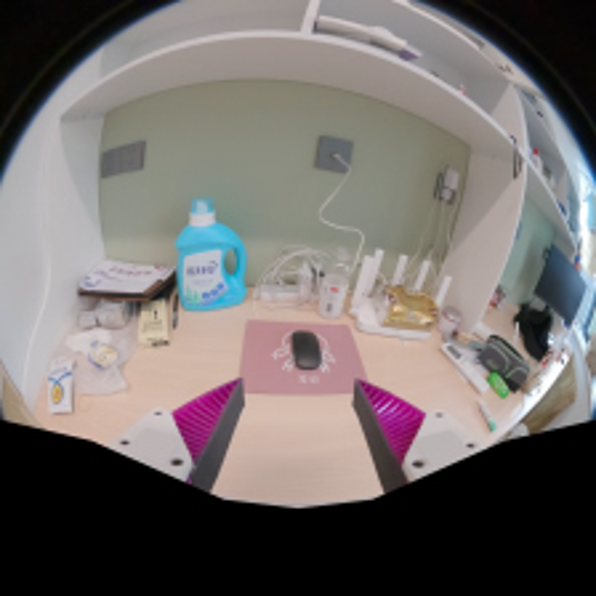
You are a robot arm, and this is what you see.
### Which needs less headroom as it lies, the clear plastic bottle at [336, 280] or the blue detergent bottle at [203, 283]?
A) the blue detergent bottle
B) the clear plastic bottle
B

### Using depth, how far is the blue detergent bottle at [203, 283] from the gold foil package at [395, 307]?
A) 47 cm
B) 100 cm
A

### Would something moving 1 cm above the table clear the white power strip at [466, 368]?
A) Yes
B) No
B

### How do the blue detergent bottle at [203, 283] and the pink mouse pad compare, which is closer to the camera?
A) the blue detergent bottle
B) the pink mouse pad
B

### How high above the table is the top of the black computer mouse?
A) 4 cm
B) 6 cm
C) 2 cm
C

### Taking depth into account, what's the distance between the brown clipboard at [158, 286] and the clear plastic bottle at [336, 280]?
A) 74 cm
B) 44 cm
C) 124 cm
B

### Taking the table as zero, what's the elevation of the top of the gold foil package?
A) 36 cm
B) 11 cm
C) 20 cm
B

